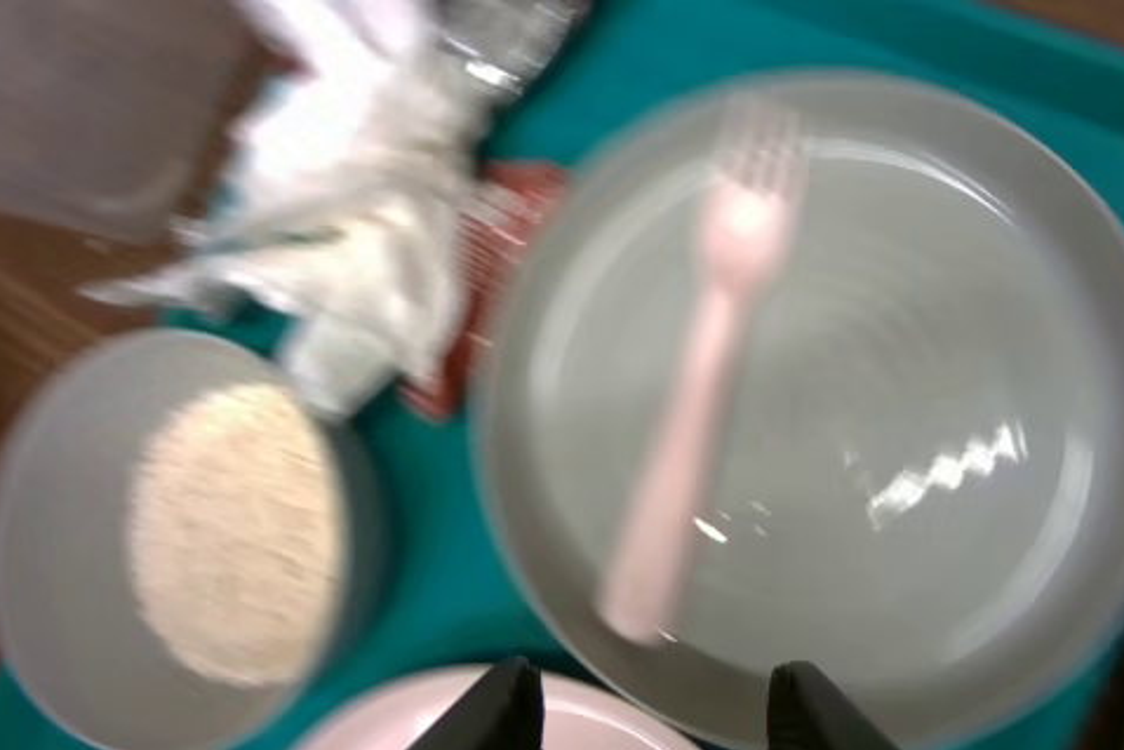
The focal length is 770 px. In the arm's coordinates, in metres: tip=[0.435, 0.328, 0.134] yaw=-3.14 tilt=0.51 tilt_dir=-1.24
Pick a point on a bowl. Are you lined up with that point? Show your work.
Bowl: pixel (102, 678)
Going straight down, the gripper lands at: (733, 560)
Error right in the picture ≈ -0.188 m
Error up in the picture ≈ -0.038 m
Picture right, in the arm's axes = (cos(yaw), sin(yaw)) = (cos(-3.14), sin(-3.14)) = (-1.000, -0.002)
Picture up, in the arm's axes = (-sin(yaw), cos(yaw)) = (0.002, -1.000)
Move = error right * picture right + error up * picture up = -0.188 * (-1.000, -0.002) + (-0.038) * (0.002, -1.000) = (0.188, 0.038) m
Goal = tip + move = (0.435, 0.328) + (0.188, 0.038) = (0.623, 0.366) m
Length of the move = sqrt(0.188^2 + 0.038^2) = 0.192 m
Lined up (within 0.02 m)? 0.192 >= 0.02, so no
